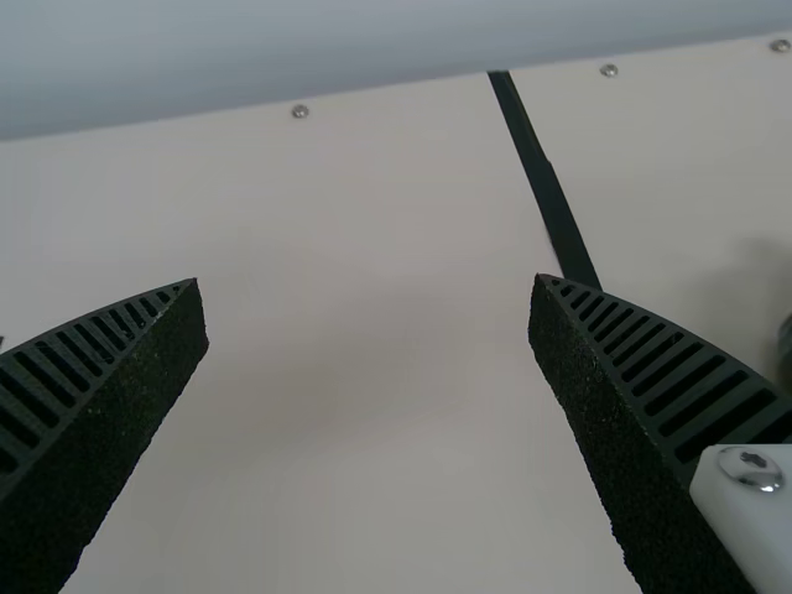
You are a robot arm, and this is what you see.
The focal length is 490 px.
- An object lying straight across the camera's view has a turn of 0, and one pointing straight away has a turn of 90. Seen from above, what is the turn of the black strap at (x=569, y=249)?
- ~82°
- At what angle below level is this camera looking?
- ~58°
